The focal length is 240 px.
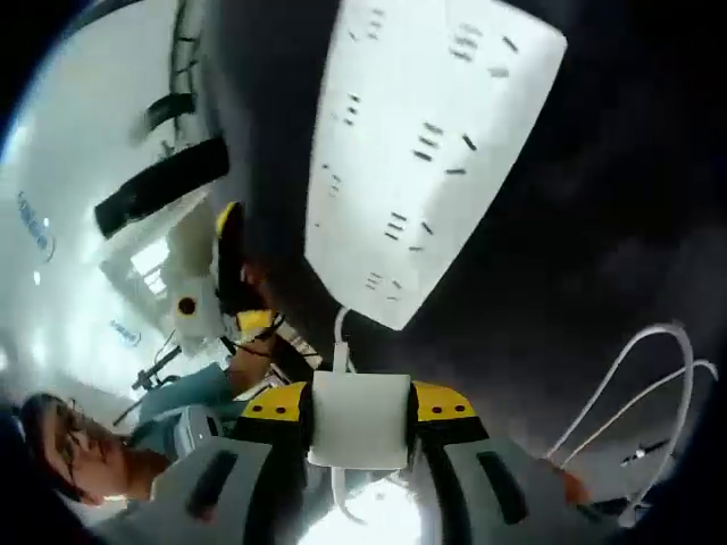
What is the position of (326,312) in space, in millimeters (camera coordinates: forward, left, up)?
(310, 48, -53)

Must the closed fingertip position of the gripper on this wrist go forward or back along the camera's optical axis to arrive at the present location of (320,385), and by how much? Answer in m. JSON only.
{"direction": "back", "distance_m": 0.031}

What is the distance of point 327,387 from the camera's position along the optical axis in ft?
0.313

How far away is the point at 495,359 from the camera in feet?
0.545

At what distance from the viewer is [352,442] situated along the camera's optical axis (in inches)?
3.23

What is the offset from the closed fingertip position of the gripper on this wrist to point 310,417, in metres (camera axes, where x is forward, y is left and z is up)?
(-0.040, 0.034, -0.007)

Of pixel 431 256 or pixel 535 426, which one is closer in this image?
pixel 431 256

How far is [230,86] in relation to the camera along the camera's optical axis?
0.187 metres

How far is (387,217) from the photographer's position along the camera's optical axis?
12.1 centimetres

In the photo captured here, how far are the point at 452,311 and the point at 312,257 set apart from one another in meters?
0.117

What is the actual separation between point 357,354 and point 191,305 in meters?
0.233

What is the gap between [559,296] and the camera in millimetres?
107

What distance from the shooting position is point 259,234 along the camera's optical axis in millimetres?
321

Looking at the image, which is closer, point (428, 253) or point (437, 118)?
point (437, 118)

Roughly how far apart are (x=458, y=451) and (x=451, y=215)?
3.81 inches

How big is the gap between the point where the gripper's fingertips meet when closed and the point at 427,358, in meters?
0.117

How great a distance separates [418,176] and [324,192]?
64mm

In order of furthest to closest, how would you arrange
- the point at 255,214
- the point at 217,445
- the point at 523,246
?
the point at 255,214, the point at 523,246, the point at 217,445

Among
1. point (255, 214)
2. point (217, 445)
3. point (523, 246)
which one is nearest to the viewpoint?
point (217, 445)

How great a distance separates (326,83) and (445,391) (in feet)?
0.534

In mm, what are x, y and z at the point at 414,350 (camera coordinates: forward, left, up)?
(234, -52, -80)

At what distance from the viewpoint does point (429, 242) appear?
119 millimetres

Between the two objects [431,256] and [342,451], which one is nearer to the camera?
[342,451]

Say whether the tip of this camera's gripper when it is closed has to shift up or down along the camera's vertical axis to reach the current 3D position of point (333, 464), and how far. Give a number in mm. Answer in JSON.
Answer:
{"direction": "down", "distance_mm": 27}

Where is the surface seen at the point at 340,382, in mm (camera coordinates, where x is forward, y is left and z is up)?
(97, 10, -48)

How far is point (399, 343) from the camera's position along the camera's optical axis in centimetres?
24.5

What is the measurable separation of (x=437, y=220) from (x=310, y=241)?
105 millimetres
